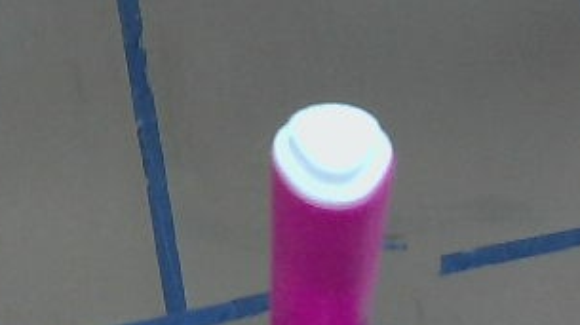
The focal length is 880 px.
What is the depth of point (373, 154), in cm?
11.2
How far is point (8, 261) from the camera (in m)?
0.412
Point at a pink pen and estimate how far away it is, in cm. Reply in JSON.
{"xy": [331, 156], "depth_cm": 11.0}
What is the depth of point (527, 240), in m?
0.456
